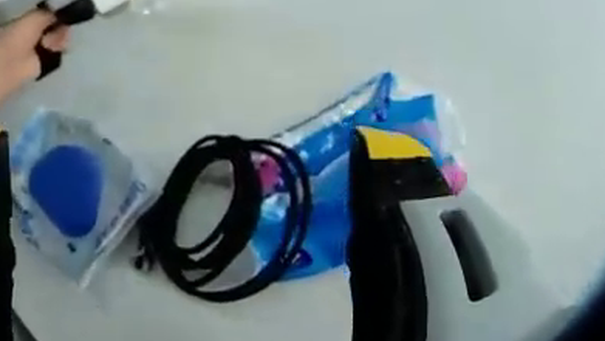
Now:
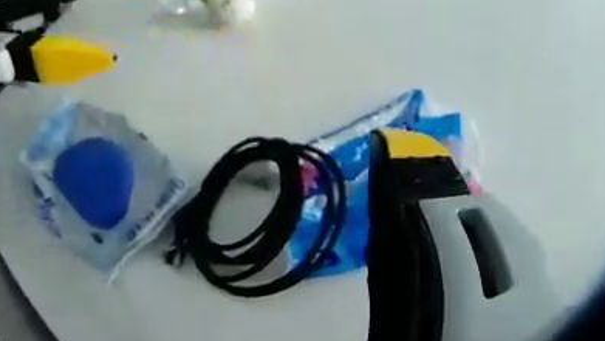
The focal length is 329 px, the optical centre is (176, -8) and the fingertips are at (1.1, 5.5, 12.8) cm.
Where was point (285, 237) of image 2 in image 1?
[246, 238]
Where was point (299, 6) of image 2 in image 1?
out of view
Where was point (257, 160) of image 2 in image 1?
[216, 159]
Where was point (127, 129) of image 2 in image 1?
[94, 135]
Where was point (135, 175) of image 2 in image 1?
[103, 181]
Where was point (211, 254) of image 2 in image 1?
[177, 259]
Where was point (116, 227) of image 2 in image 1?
[88, 234]
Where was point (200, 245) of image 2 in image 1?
[166, 250]
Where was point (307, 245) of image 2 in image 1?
[274, 246]
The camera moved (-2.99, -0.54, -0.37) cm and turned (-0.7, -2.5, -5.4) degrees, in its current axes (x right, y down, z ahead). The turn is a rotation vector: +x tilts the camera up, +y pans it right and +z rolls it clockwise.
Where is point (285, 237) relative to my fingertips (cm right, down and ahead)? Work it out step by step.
Match in image 1: (246, 238)
Lens distortion: too large to triangulate
Depth ≈ 12.7 cm
Right of the camera ≈ 5.6 cm
Down from the camera ≈ 12.6 cm
Offset = (right, down, depth) − fingertips = (5.6, 12.6, 12.7) − (1.1, 5.5, 12.8) = (4.5, 7.1, -0.1) cm
If I closed now, would that point be between the fingertips? no
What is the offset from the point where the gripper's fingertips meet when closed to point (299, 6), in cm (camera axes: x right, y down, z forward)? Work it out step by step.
Match in image 1: out of view, so can't triangulate
Depth ≈ 33.7 cm
Right of the camera ≈ 13.2 cm
Down from the camera ≈ 1.6 cm
Offset = (right, down, depth) − fingertips = (13.2, 1.6, 33.7) − (1.1, 5.5, 12.8) = (12.1, -3.9, 20.9) cm
If I closed now, would that point be between the fingertips? no
